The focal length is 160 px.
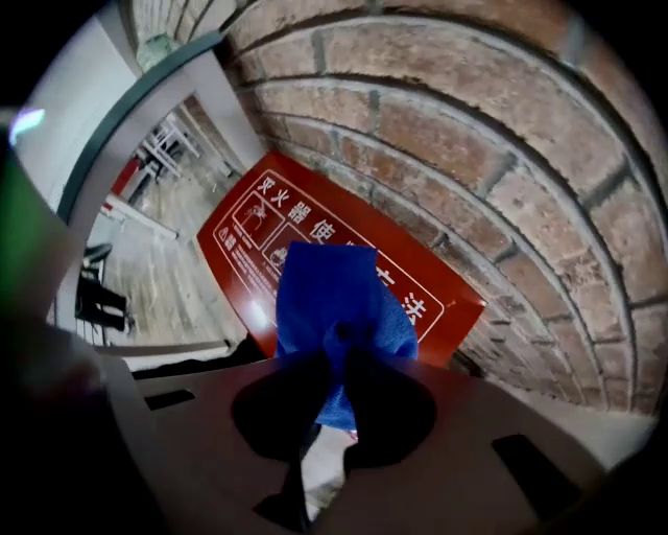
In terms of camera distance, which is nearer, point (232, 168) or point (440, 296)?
point (440, 296)

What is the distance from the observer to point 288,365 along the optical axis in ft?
0.238

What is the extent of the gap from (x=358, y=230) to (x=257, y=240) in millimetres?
120

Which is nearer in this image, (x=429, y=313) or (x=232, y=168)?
(x=429, y=313)

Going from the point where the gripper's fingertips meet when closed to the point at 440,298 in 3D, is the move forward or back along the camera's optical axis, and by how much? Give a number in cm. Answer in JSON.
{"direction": "forward", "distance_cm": 2.2}

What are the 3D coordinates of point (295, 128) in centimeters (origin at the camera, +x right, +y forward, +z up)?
(-6.7, 20.2, 22.8)

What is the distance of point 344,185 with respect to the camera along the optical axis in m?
0.252

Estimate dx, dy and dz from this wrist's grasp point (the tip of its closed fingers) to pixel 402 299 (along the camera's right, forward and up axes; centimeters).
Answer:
(6.6, 2.9, 2.5)

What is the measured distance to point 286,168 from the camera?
0.194 metres

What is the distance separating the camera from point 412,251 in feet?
0.465

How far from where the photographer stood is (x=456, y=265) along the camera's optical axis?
0.196m

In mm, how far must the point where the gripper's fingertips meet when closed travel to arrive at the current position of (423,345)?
87

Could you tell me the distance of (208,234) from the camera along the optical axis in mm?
200

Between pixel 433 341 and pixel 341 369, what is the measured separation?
3.46 inches

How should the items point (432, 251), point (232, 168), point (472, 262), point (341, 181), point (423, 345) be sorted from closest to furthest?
point (423, 345), point (472, 262), point (432, 251), point (341, 181), point (232, 168)

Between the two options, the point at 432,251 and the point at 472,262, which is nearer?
the point at 472,262

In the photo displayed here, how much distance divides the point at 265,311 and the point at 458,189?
22.7 cm

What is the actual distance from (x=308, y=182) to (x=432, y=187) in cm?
14.2

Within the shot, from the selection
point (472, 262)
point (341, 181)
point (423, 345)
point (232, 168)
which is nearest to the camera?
point (423, 345)

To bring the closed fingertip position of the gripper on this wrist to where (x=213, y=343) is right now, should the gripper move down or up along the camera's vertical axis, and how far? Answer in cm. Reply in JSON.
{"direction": "down", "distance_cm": 30.9}

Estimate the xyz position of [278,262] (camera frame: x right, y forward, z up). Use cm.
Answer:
(-6.4, 16.5, 0.6)

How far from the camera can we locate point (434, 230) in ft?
0.598

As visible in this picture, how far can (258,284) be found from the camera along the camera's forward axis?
16.5 centimetres

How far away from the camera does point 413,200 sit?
17.1 centimetres

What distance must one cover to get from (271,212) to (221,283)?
4.39 inches

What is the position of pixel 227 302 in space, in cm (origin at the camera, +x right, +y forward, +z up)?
(-60.6, 75.4, -18.7)

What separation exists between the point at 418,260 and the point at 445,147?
102 millimetres
